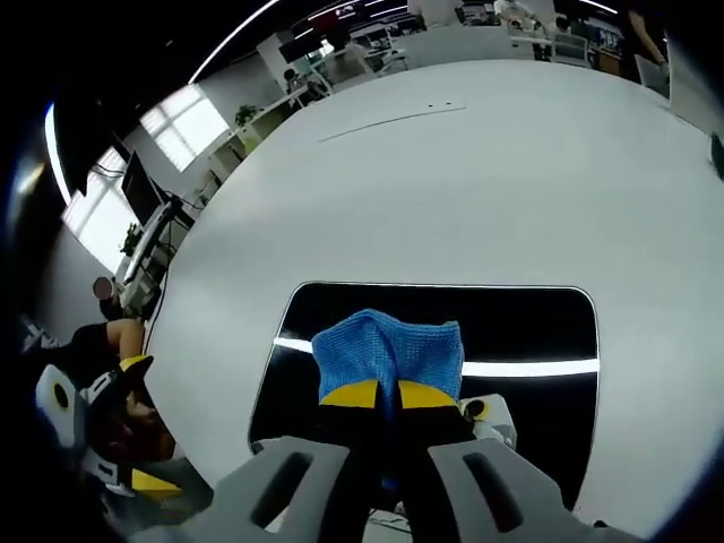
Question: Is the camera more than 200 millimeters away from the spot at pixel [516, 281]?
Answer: no

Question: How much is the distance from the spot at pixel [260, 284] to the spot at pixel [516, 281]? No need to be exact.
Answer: about 24 centimeters

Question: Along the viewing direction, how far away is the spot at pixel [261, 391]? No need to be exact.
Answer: about 16 centimeters

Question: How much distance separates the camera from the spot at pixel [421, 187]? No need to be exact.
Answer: about 23 centimeters

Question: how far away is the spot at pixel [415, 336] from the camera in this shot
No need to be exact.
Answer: about 11 centimeters

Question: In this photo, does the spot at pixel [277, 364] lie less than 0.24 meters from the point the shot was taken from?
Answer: yes

